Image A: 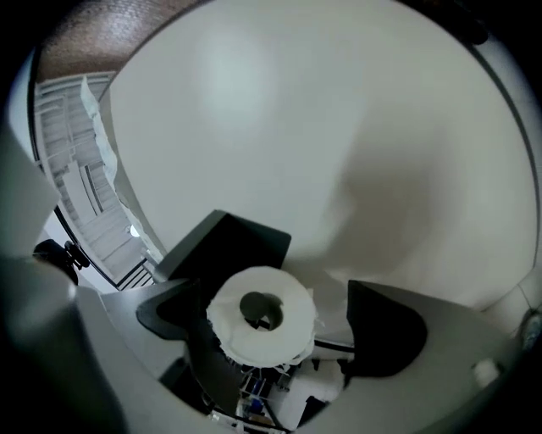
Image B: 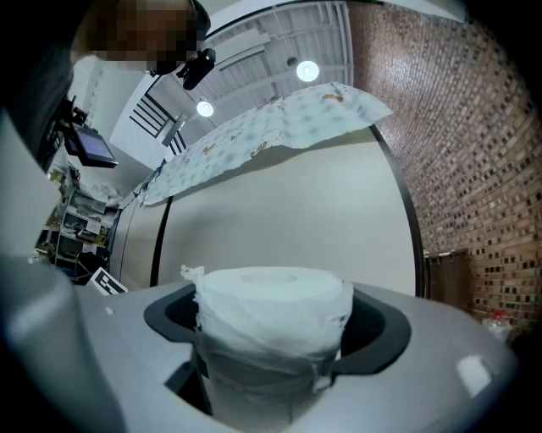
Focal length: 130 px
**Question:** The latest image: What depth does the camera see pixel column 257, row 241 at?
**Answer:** 284 millimeters

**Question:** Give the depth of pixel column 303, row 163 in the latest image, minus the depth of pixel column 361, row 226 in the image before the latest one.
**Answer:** 198 millimeters

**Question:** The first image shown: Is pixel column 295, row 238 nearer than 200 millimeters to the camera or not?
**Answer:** yes

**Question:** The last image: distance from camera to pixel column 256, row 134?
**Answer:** 393 millimeters

